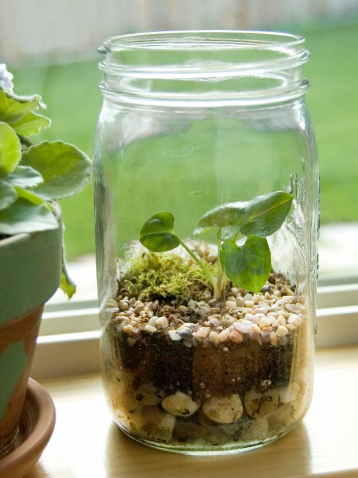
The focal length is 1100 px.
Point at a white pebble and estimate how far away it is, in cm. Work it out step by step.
Position in the image: (223, 408)
Edges: (201, 409), (242, 408)
Size in the image = √((242 − 201)² + (409 − 408)²) = 41 px
True size ≈ 1.7 cm
Distance = focal length × true size / size in the image = 1100 × 1.7 / 41 = 45.6 cm
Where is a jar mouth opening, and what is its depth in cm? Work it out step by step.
Position in the image: (201, 53)
Edges: (100, 51), (305, 49)
Size in the image = √((305 − 100)² + (51 − 49)²) = 205 px
True size ≈ 8.7 cm
Distance = focal length × true size / size in the image = 1100 × 8.7 / 205 = 46.7 cm
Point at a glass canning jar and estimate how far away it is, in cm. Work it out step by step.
Position in the image: (218, 241)
Edges: (204, 31), (210, 453)
Size in the image = √((210 − 204)² + (453 − 31)²) = 422 px
True size ≈ 17.7 cm
Distance = focal length × true size / size in the image = 1100 × 17.7 / 422 = 46.1 cm
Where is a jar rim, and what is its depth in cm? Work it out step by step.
Position in the image: (204, 66)
Edges: (100, 66), (307, 59)
Size in the image = √((307 − 100)² + (66 − 59)²) = 207 px
True size ≈ 8.6 cm
Distance = focal length × true size / size in the image = 1100 × 8.6 / 207 = 45.7 cm
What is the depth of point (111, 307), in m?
0.480
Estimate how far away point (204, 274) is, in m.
0.477
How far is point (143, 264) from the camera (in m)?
0.481
